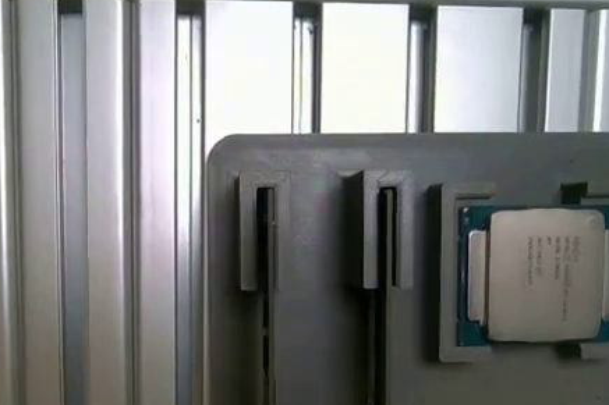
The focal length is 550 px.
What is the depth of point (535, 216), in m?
0.167
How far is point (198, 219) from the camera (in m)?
0.186
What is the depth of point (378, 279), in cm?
16.1
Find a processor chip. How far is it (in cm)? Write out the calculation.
Pixel: (538, 266)
Edges: (539, 208), (540, 342)
Span in the image = √((540 - 539)² + (342 - 208)²) = 134 px
Physical span ≈ 4.2 cm
Depth = focal length × physical span / span in the image = 550 × 4.2 / 134 = 17.2 cm
